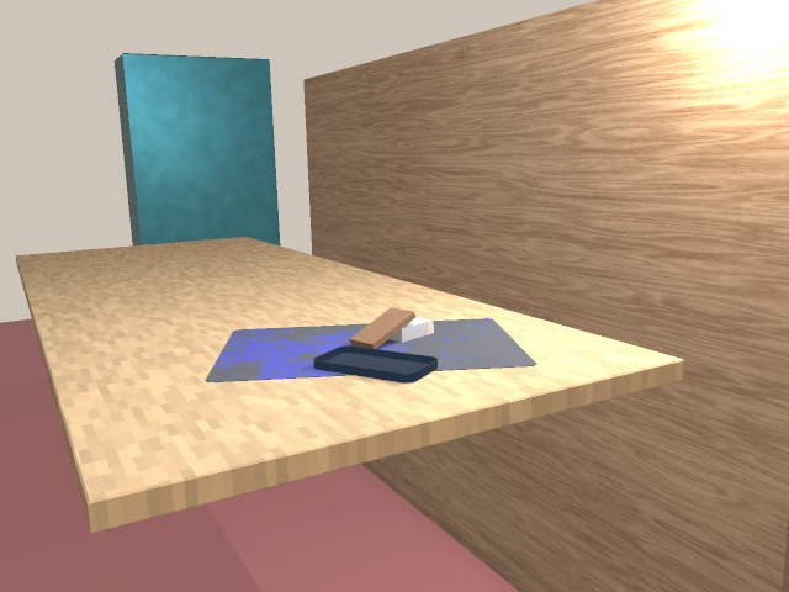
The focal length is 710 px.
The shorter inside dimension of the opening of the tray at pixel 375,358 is 7.6 centimetres.
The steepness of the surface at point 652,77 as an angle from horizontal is 90°.
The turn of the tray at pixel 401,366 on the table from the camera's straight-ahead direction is 60°.
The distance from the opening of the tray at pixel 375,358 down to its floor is 1.0 centimetres.
